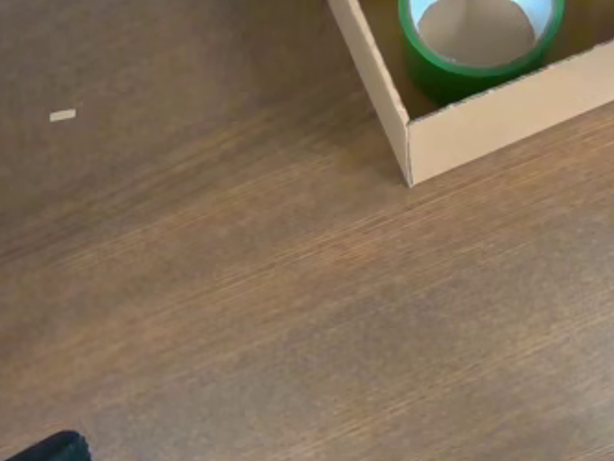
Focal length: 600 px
distance camera to pixel (x=69, y=336): 383 mm
distance camera to pixel (x=142, y=421): 364 mm
distance camera to pixel (x=384, y=224): 357 mm
distance camera to pixel (x=76, y=118): 411 mm
distance camera to pixel (x=96, y=201): 397 mm
distance camera to pixel (x=227, y=131): 388 mm
